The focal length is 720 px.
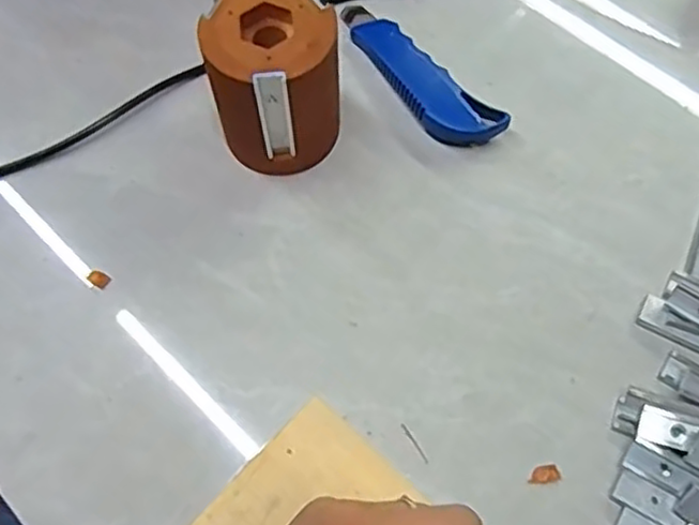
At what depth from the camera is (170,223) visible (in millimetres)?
469

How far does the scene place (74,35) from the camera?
529mm

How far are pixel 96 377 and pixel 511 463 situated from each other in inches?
9.61

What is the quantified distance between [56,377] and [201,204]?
5.51 inches

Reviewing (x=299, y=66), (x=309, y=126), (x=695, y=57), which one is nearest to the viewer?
(x=299, y=66)

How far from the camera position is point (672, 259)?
45.3 cm

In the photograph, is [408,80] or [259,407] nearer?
[259,407]

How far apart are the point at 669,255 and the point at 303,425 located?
249mm

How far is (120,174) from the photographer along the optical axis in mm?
483

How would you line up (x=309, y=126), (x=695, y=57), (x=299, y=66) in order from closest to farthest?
1. (x=299, y=66)
2. (x=309, y=126)
3. (x=695, y=57)

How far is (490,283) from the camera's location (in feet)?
1.470

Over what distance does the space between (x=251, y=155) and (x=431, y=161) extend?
0.391ft

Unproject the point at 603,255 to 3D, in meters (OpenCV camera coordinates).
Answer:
(0.159, -0.005, 0.458)

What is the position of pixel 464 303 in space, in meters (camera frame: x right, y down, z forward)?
(0.069, 0.025, 0.442)

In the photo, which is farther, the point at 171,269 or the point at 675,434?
the point at 171,269

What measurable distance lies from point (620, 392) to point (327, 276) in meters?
0.184

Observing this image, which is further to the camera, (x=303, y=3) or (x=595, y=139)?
(x=595, y=139)

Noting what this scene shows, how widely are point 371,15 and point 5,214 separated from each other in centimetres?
29.1

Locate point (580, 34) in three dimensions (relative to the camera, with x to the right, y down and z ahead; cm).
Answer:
(16.6, -16.4, 52.3)

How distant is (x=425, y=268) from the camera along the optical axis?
44.9 centimetres

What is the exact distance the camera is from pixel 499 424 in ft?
1.356

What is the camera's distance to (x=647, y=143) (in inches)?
19.06

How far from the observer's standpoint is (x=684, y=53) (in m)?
0.528
